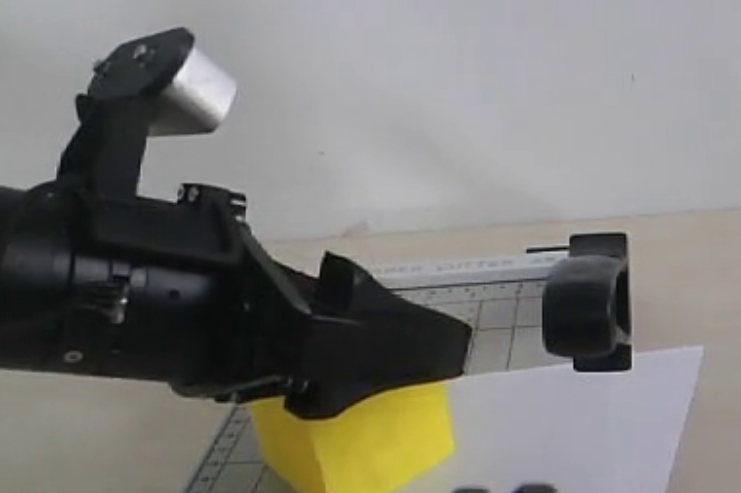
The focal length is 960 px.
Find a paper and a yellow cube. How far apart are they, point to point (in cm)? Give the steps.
Paper: pixel (595, 437), depth ≈ 39.8 cm
Yellow cube: pixel (344, 460), depth ≈ 37.3 cm
Difference across the image ≈ 10.0 cm
Depth difference = 39.8 - 37.3 = 2.5 cm
Distance = √(difference across the image² + depth difference²) = √(10.0² + 2.5²) = 10.3 cm
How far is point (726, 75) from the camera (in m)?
0.631
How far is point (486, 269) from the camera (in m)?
0.552
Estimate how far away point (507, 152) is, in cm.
67.8
